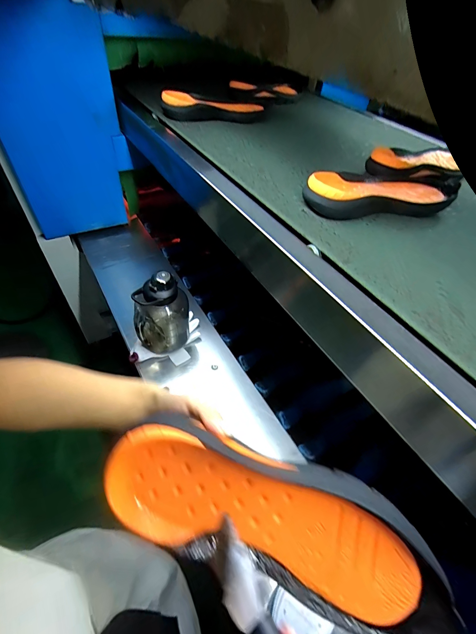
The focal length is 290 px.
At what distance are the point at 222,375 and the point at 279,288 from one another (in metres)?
0.28

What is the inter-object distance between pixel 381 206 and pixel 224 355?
48.8cm

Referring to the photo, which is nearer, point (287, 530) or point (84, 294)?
point (287, 530)

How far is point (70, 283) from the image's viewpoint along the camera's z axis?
117.2cm

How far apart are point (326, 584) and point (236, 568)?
138 mm

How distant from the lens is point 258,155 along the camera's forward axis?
25.25 inches

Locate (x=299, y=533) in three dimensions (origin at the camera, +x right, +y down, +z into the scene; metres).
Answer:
(0.054, 0.192, 0.258)

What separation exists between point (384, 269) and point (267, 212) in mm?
196

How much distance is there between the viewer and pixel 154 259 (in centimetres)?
102.9

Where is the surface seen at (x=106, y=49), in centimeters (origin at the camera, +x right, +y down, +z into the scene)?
(-29.7, -60.6, 65.9)

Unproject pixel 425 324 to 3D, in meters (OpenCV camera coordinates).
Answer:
(0.226, 0.009, 0.352)

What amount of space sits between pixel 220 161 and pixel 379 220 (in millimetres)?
326

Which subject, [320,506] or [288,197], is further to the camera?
[288,197]

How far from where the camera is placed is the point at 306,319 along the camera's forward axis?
792mm

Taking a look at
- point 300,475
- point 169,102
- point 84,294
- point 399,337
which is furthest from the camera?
point 84,294

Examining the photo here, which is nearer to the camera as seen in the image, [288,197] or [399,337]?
[399,337]

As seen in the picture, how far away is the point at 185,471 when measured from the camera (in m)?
0.26

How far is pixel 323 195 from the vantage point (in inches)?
18.26

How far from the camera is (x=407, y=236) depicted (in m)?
0.48

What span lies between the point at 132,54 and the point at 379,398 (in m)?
0.98

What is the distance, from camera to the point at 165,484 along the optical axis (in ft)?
0.86

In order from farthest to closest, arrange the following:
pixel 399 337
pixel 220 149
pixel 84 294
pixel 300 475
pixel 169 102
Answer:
pixel 84 294 > pixel 169 102 > pixel 220 149 > pixel 399 337 > pixel 300 475

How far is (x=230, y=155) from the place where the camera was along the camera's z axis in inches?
24.04
